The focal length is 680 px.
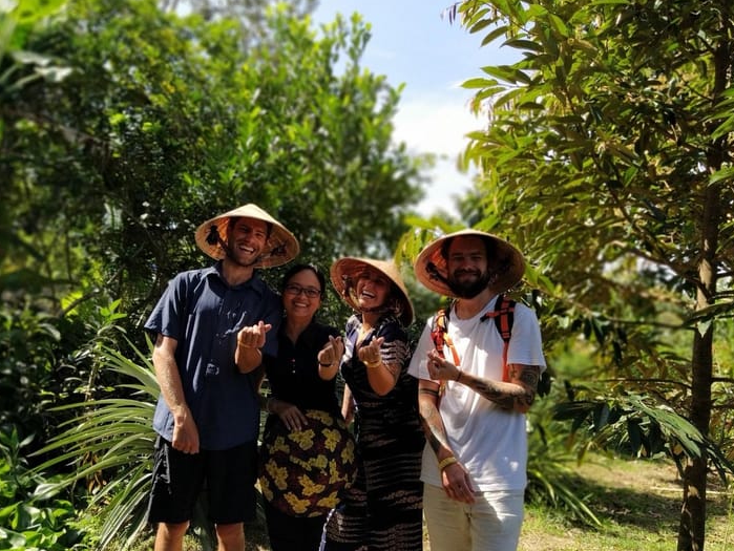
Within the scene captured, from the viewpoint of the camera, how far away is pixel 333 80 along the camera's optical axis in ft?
35.2

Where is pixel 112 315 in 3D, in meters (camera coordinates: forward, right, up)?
(4.24, -1.58, -0.25)

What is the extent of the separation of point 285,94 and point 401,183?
3535mm

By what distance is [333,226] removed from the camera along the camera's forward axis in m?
10.6

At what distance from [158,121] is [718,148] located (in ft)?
13.2

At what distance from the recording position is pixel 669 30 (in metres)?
3.31

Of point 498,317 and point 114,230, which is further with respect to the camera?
point 114,230

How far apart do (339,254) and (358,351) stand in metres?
7.26

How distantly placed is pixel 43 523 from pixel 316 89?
7.89 metres

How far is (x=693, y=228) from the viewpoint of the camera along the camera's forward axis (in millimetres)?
3460

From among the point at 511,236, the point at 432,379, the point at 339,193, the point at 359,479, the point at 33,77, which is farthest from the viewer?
the point at 339,193

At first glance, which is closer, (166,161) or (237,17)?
(166,161)

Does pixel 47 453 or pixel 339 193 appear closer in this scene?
pixel 47 453

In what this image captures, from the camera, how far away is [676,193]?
364 cm

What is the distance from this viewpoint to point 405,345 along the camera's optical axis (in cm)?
292

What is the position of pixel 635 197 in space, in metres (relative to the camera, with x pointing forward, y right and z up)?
(3.54, 1.37, 0.40)

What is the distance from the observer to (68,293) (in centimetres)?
358

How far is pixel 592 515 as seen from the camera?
5201 mm

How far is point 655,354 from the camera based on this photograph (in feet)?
13.6

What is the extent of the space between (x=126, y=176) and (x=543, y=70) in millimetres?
3291

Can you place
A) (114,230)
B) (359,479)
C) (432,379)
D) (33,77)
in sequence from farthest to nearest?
1. (114,230)
2. (359,479)
3. (432,379)
4. (33,77)

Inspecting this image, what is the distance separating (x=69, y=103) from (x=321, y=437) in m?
1.96

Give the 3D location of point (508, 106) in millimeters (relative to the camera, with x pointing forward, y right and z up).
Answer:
(4094, 837, 997)
